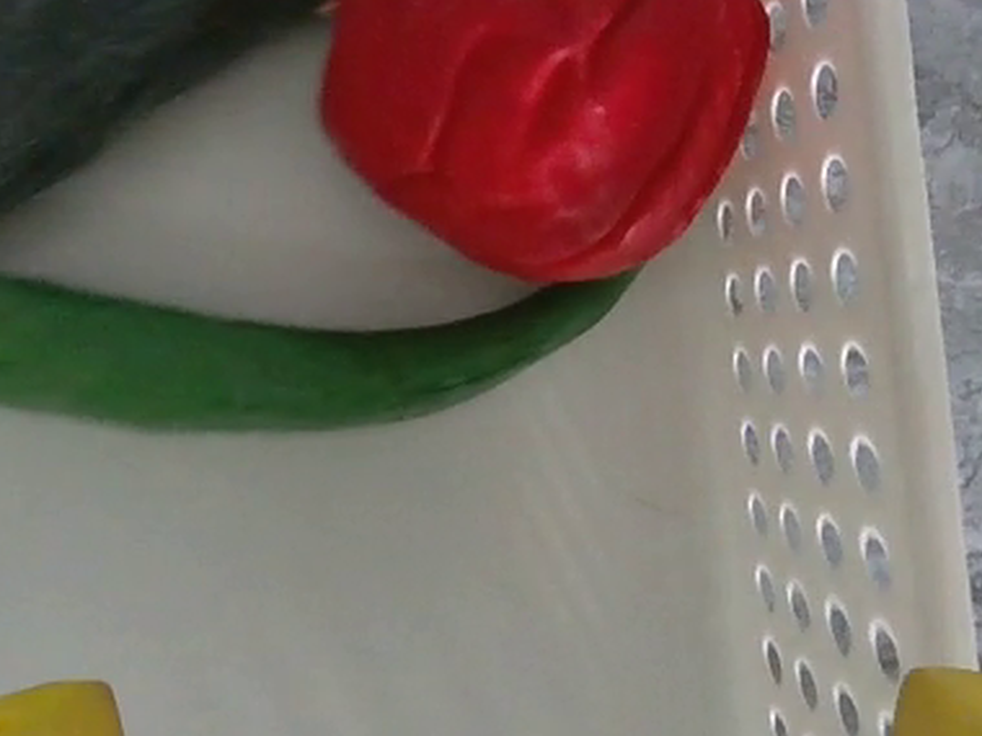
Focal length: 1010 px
**In the camera image, which side of the basket at (807, 373) is the hand on: right or left?**
Left.

**With the basket at (807, 373) as the goal, is the required motion of the red pepper to the left or to the right in the image?**
Right.

**Which direction in the image, down or up, should the red pepper be moved toward the basket at (807, 373)?**
Down.

